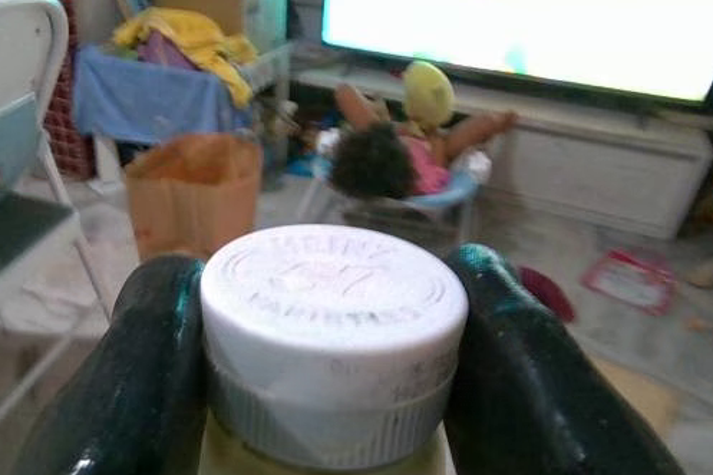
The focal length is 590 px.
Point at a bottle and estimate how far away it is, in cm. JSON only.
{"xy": [334, 323], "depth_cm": 6.9}
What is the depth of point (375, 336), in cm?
6.7
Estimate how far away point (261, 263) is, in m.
0.085
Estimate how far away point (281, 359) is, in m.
0.066
